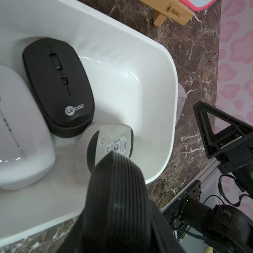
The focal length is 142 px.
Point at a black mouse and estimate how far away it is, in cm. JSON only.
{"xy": [59, 87], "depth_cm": 14.4}
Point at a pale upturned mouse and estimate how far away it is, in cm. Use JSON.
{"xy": [112, 142], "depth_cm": 16.9}
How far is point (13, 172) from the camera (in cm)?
12.3
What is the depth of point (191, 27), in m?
0.331
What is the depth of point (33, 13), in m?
0.117
